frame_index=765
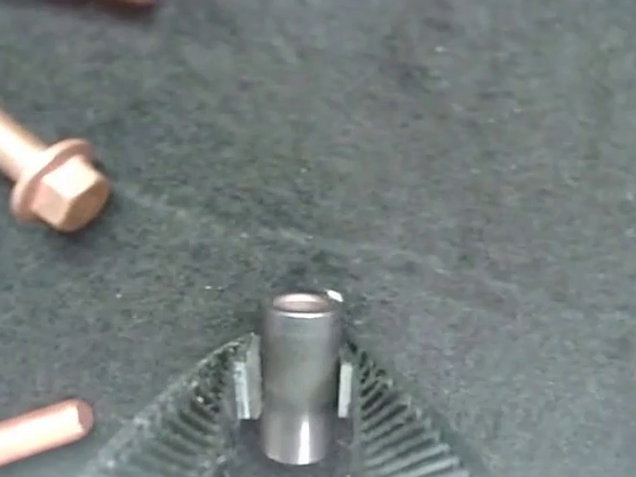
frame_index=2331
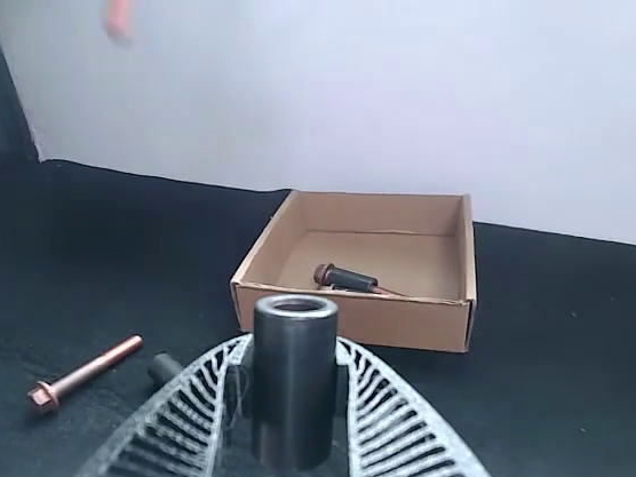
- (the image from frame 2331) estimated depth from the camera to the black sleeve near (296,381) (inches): 4.7
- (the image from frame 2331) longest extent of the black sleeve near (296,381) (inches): 1.6
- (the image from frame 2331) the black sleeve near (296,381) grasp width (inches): 0.8
